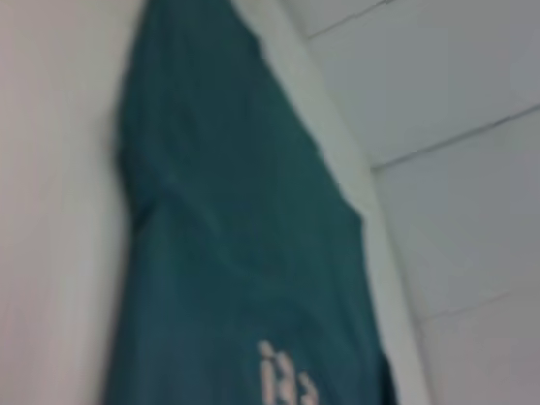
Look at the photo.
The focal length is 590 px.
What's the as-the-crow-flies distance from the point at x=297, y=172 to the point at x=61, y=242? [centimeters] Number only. 45.9
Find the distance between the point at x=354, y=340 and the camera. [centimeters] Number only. 65.6
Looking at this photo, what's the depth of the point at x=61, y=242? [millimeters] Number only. 260
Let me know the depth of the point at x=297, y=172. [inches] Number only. 27.5
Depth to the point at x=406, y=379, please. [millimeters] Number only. 886
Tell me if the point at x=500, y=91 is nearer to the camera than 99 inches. Yes
